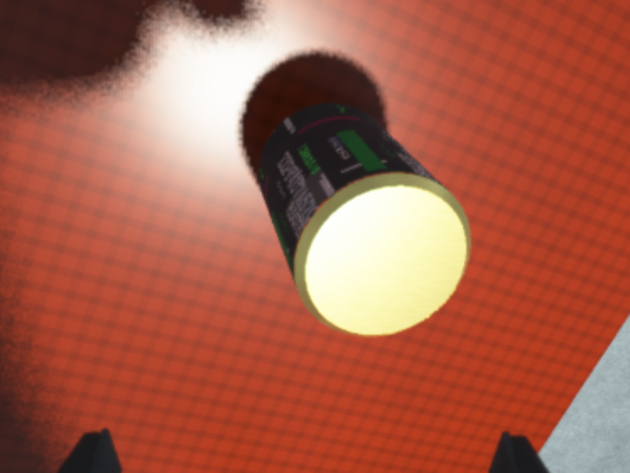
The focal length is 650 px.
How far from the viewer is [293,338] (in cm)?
39.8

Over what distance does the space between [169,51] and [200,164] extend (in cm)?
5.9

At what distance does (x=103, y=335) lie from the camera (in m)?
0.37

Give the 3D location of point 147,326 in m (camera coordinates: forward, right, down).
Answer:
(0.373, -0.095, 0.051)

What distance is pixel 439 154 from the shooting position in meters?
0.36

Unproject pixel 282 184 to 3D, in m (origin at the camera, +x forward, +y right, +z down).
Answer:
(0.286, -0.014, -0.023)

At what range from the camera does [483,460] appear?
484mm

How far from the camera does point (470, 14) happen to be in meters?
0.33

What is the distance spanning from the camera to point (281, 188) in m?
0.29

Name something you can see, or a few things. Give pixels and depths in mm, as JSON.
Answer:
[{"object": "can", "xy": [360, 222], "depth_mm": 245}]

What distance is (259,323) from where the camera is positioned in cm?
38.8

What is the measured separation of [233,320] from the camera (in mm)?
383
